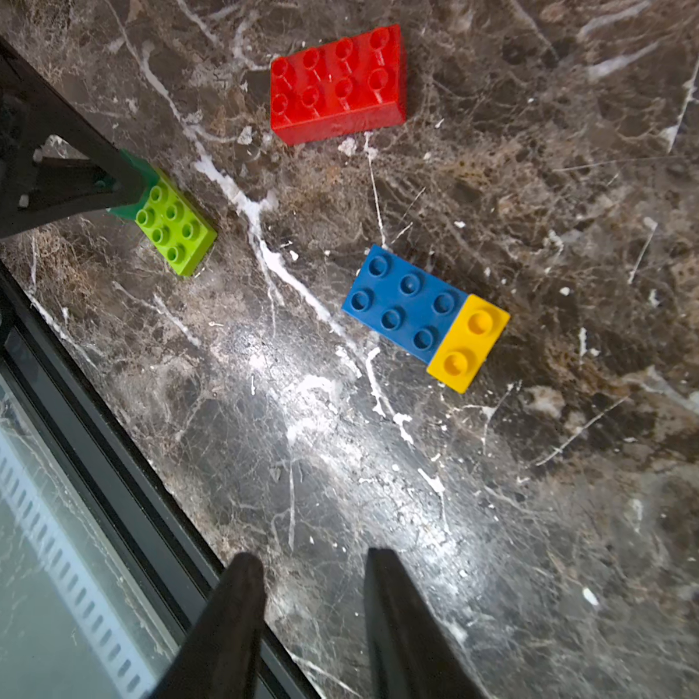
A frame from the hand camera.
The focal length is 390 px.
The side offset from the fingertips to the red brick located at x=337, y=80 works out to 0.3 inches right.
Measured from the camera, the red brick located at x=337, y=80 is 7.0 inches away.
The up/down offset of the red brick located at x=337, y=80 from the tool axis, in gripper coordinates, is 4.3 inches up.
